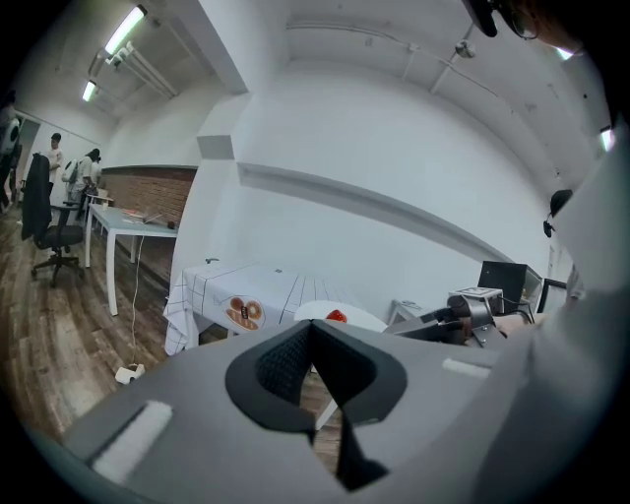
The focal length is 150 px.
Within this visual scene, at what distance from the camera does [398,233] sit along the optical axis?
1.094m

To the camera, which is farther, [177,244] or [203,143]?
[177,244]

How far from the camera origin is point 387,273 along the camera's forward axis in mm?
1107

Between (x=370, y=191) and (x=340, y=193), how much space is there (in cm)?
24.9

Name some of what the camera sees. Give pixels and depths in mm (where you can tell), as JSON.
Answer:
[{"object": "office chair", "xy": [51, 231]}, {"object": "plate", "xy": [311, 311]}, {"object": "desk", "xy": [123, 224]}, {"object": "table", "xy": [246, 296], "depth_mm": 463}]

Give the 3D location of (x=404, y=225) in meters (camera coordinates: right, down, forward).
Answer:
(0.718, -0.198, 1.089)

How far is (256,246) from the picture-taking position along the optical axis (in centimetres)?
119.3

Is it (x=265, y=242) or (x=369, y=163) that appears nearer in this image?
(x=369, y=163)

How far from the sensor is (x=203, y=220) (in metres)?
1.043

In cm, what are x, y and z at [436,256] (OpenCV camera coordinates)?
(103.8, 5.2, 106.5)

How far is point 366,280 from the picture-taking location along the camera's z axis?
112.2cm

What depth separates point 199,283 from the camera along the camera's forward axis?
1.501 feet

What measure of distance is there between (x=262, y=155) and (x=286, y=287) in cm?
102.7

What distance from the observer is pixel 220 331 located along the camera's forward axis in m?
1.122

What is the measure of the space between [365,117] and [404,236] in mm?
1039

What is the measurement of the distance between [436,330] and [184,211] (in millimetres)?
1687

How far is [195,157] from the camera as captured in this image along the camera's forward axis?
1.146 metres

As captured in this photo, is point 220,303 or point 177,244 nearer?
point 220,303
